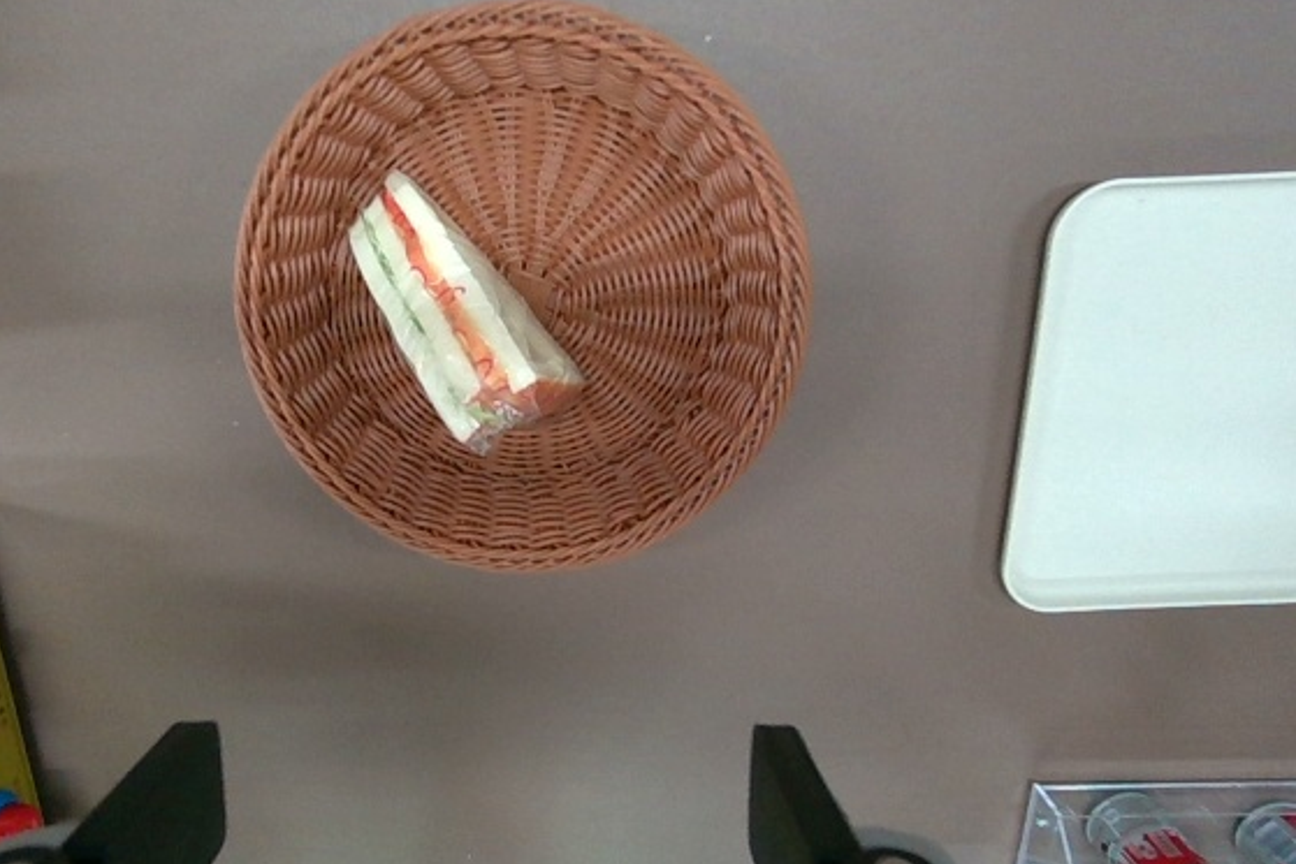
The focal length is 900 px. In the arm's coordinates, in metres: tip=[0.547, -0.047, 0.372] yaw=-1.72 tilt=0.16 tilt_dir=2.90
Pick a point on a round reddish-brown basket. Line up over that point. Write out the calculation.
Round reddish-brown basket: at (692, 415)
Spot straight below the gripper: (537, 389)
Gap right in the image ≈ 0.083 m
Gap up in the image ≈ -0.044 m
Image right, in the arm's axes = (cos(yaw), sin(yaw)) = (cos(-1.72), sin(-1.72)) = (-0.149, -0.989)
Image up, in the arm's axes = (-sin(yaw), cos(yaw)) = (0.989, -0.149)
Move = gap right × image right + gap up × image up = 0.083 × (-0.149, -0.989) + (-0.044) × (0.989, -0.149) = (-0.056, -0.076) m
Target = tip + move = (0.547, -0.047) + (-0.056, -0.076) = (0.491, -0.123) m
Distance to move = √((-0.056)² + (-0.076)²) = 0.094 m
Already lined up (within 0.02 m)? 0.094 ≥ 0.02, so no
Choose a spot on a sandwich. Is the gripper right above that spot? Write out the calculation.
Sandwich: at (457, 311)
Spot straight below the gripper: (537, 389)
Gap right in the image ≈ -0.038 m
Gap up in the image ≈ 0.030 m
Image right, in the arm's axes = (cos(yaw), sin(yaw)) = (cos(-1.72), sin(-1.72)) = (-0.149, -0.989)
Image up, in the arm's axes = (-sin(yaw), cos(yaw)) = (0.989, -0.149)
Move = gap right × image right + gap up × image up = -0.038 × (-0.149, -0.989) + 0.030 × (0.989, -0.149) = (0.035, 0.033) m
Target = tip + move = (0.547, -0.047) + (0.035, 0.033) = (0.582, -0.014) m
Distance to move = √(0.035² + 0.033²) = 0.048 m
Lined up (within 0.02 m)? 0.048 ≥ 0.02, so no
